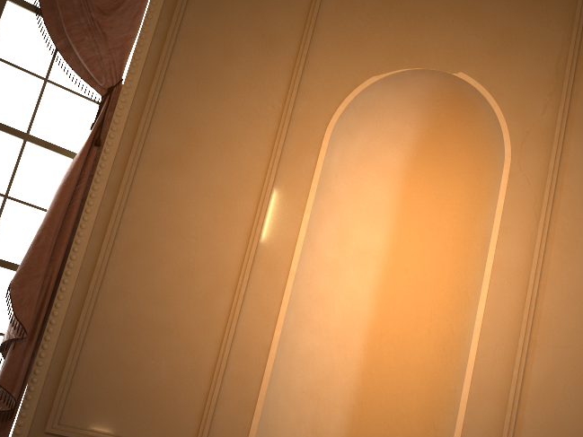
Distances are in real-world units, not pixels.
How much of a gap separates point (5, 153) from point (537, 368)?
8.86 ft

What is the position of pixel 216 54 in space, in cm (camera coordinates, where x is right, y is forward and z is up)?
(-38, 421, 84)

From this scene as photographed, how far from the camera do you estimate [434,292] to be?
4164 mm

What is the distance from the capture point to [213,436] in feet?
12.2

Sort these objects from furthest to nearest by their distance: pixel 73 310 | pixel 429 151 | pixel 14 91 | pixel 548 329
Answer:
pixel 429 151 > pixel 14 91 > pixel 73 310 > pixel 548 329

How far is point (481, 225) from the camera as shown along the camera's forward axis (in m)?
4.05

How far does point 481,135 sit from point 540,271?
0.93 metres

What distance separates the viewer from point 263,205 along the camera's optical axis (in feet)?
13.1

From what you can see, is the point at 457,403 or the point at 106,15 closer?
the point at 457,403

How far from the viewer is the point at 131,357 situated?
380 centimetres

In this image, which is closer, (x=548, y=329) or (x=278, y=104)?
(x=548, y=329)

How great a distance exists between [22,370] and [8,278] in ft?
1.71

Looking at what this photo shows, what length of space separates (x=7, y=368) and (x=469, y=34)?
2.75 m

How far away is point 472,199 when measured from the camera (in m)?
4.20

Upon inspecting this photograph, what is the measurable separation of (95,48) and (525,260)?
2.33 meters

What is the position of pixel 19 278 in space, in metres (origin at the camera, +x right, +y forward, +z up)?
(-1.20, 3.72, -0.27)

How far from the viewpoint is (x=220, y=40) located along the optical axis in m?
4.23

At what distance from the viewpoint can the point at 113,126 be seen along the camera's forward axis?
4029mm

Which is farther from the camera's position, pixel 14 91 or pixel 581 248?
pixel 14 91

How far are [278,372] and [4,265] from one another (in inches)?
54.8

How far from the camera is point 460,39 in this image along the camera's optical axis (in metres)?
4.14

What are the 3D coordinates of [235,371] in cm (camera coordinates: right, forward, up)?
(-26, 379, -72)

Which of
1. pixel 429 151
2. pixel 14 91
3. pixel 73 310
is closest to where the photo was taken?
pixel 73 310
